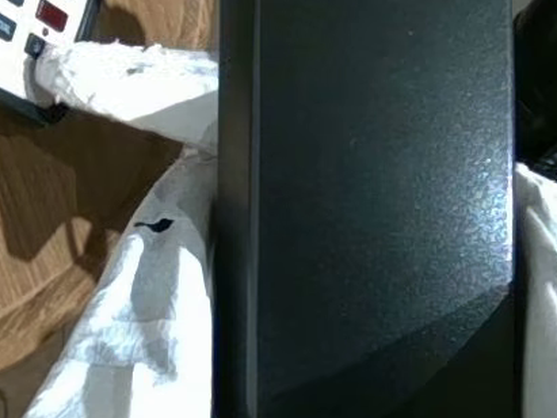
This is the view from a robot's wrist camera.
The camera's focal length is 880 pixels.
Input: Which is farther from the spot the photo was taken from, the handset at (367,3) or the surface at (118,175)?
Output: the surface at (118,175)
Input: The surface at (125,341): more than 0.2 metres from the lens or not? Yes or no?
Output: no
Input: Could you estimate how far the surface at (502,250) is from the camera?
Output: 0.095 metres
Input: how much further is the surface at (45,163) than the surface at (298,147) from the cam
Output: 0.290 metres
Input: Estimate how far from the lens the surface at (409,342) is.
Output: 0.093 metres
